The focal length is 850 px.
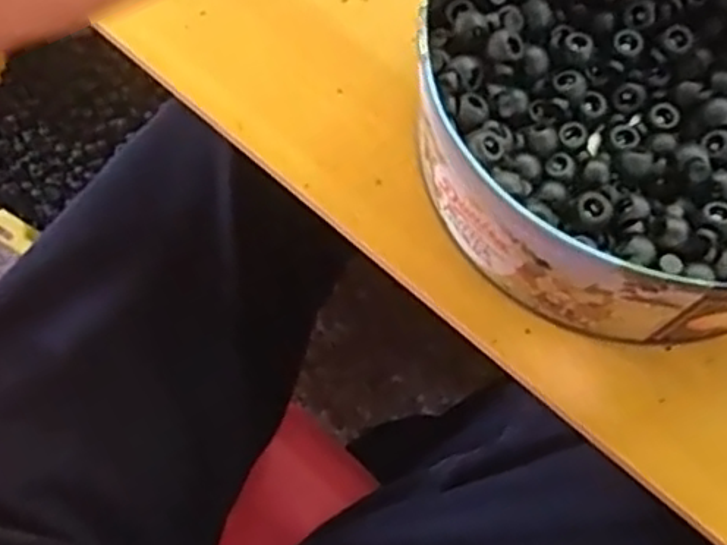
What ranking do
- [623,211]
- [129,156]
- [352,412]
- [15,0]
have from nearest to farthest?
[15,0], [623,211], [129,156], [352,412]

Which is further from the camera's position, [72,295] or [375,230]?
[72,295]

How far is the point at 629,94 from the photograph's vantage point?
0.368 metres

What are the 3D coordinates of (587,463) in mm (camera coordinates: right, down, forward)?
(117, 101, 450)

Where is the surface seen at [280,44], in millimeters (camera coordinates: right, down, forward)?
(-39, -107, 396)

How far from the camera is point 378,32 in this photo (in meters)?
0.400

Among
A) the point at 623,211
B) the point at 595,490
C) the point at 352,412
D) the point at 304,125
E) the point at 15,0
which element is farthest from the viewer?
the point at 352,412

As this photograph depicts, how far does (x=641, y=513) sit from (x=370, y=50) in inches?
10.19

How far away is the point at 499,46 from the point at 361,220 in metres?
0.093

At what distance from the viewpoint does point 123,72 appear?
824mm

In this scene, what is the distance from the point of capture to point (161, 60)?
392 millimetres

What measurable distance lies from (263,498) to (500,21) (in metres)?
0.389

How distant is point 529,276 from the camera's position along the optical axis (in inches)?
12.95

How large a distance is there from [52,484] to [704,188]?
35.0 cm

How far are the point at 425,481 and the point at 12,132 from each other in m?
0.591

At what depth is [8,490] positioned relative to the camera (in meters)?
0.436

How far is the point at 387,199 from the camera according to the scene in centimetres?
37.4

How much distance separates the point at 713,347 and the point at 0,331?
360 mm

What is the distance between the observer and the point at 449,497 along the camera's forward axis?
478 mm

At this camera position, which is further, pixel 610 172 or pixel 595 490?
pixel 595 490

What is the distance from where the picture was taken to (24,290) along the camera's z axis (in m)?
0.468

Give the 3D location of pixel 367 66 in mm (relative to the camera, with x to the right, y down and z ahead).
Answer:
(1, -95, 394)

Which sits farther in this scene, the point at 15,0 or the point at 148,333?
the point at 148,333
